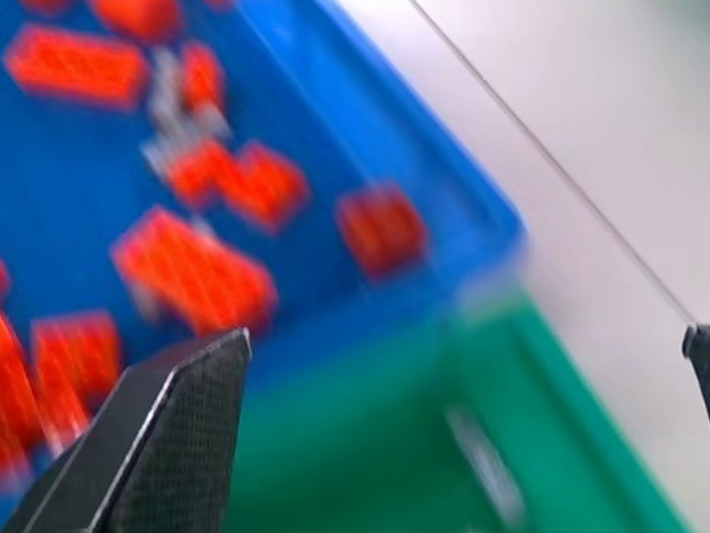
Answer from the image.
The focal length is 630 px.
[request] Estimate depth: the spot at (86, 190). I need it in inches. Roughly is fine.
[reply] 12 inches
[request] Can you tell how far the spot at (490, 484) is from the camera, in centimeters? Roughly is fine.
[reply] 22 centimeters
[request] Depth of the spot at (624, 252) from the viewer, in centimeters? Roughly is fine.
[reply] 28 centimeters
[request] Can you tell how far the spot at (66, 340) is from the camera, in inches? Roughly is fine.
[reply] 10 inches
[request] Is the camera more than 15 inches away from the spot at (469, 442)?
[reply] no
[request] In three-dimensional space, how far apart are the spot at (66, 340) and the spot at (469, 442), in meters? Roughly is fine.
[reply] 0.16 meters
